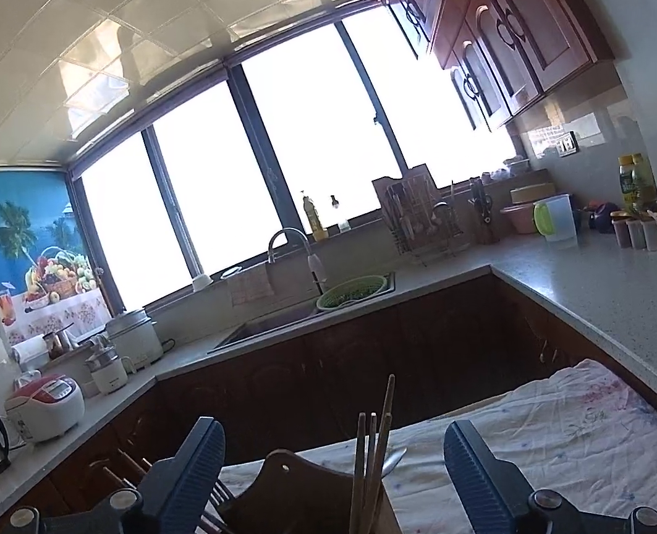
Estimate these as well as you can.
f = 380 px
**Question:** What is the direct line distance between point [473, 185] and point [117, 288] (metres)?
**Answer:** roughly 2.219m

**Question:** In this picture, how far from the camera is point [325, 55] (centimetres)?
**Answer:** roughly 191.8cm

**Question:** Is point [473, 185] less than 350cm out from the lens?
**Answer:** yes

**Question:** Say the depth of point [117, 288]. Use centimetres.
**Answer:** roughly 228.2cm

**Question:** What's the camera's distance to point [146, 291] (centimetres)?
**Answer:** roughly 225.5cm

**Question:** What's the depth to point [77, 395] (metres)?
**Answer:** roughly 1.124m

